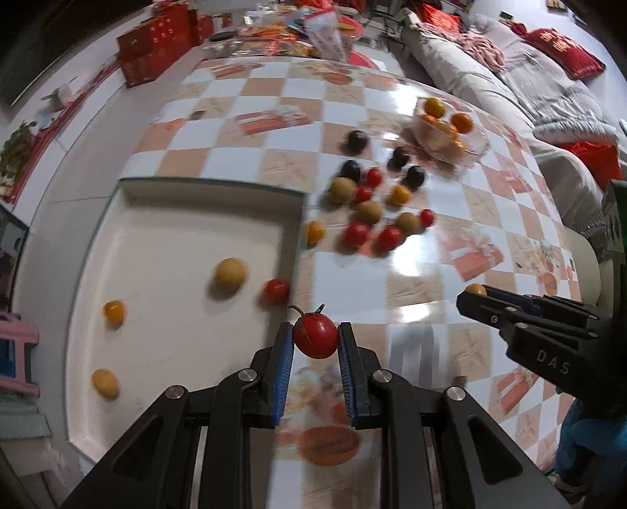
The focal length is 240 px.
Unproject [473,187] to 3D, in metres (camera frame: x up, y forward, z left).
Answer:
(0.116, 0.283, -0.228)

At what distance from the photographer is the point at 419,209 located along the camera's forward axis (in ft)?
0.83

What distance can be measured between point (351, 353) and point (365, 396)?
23 mm

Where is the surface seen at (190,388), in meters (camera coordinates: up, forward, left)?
(-0.099, 0.161, 0.103)

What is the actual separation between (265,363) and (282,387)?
0.047 feet

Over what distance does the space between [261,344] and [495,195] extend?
378 mm

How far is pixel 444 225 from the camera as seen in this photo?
25.0 cm

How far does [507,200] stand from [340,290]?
32.4 centimetres

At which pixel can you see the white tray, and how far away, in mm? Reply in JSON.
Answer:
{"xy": [164, 250], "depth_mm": 198}

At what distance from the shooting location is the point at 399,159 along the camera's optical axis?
256 mm

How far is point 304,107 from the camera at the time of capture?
0.29m

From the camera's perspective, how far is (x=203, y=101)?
0.28m

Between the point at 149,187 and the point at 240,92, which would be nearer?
the point at 149,187

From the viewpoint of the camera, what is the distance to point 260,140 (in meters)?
0.26

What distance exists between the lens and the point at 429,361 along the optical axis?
19.6 centimetres

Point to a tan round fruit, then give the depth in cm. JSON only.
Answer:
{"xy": [230, 273], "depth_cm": 17.6}

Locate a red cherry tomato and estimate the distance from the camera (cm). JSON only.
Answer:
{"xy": [315, 340], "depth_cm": 11.1}

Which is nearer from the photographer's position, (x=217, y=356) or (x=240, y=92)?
(x=217, y=356)

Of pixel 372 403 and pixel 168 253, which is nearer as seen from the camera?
pixel 372 403

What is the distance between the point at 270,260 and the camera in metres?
0.21
